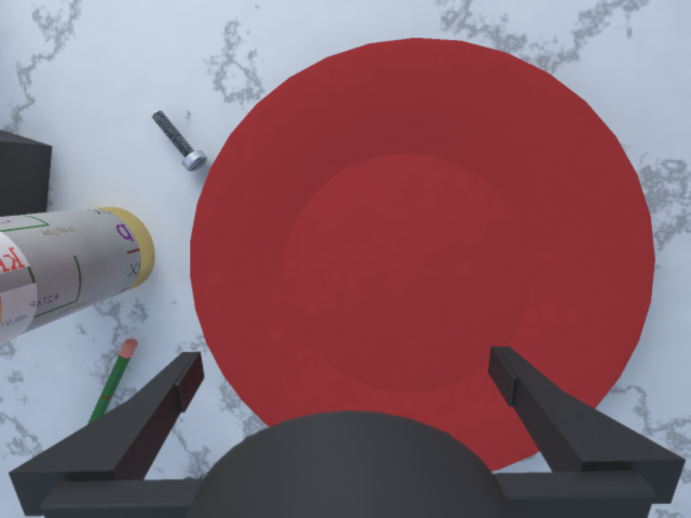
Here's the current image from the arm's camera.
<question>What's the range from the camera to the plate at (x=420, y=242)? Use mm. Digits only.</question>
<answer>231</answer>
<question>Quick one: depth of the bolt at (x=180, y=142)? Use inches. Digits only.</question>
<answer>9.1</answer>
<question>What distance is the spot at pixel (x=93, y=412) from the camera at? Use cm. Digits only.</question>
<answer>28.9</answer>
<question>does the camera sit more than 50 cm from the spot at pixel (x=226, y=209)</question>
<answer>No</answer>
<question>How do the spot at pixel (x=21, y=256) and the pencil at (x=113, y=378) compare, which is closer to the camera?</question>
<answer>spot at pixel (x=21, y=256)</answer>
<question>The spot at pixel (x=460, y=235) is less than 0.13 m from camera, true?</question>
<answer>No</answer>
